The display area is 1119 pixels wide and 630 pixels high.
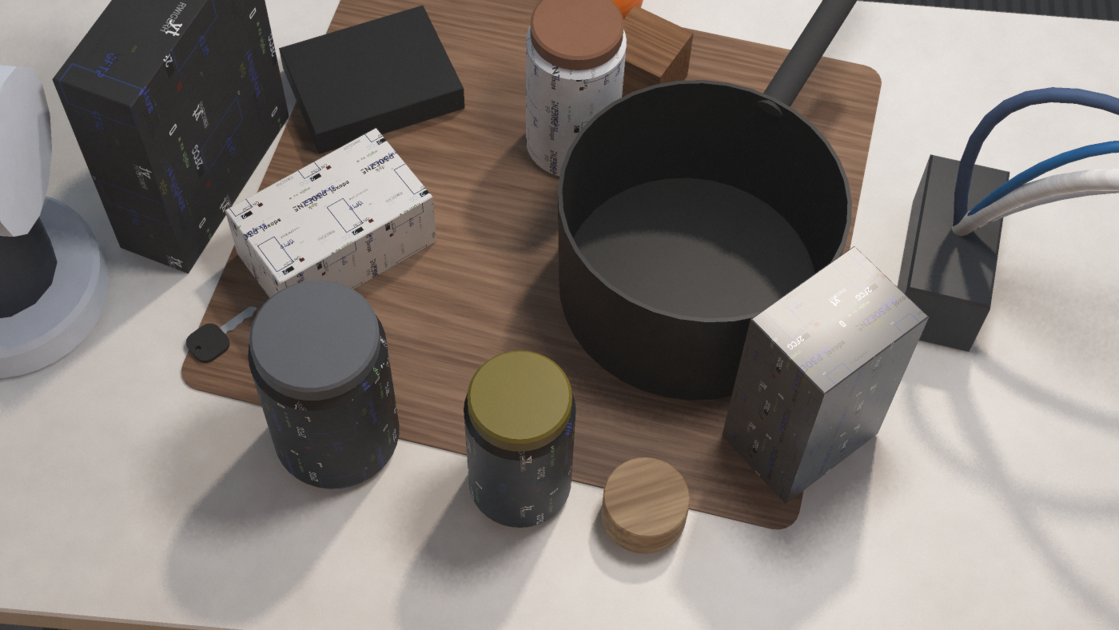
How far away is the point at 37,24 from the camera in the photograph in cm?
128.0

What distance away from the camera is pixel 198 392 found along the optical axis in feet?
3.647

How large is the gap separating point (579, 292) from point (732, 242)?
0.528 feet

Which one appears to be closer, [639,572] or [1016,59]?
[639,572]

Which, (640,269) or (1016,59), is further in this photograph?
(1016,59)

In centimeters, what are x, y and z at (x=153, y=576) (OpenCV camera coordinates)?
(-27.0, 17.4, 104.1)

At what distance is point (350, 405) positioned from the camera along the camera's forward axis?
0.975 metres

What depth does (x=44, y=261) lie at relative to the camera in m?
1.096

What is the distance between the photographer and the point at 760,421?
3.387ft

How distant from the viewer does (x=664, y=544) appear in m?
1.048

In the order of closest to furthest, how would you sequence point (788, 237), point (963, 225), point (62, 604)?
1. point (62, 604)
2. point (963, 225)
3. point (788, 237)

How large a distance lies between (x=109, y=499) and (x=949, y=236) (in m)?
0.614

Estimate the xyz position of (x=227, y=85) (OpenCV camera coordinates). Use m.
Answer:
(-0.235, -0.163, 1.111)

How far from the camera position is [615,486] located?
41.20 inches

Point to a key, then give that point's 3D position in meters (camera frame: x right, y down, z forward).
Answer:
[215,337], at (-0.248, 0.016, 1.128)

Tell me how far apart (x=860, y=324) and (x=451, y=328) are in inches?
12.54

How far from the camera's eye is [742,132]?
1.149 meters

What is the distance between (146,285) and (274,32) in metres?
0.254

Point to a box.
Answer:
(173, 116)
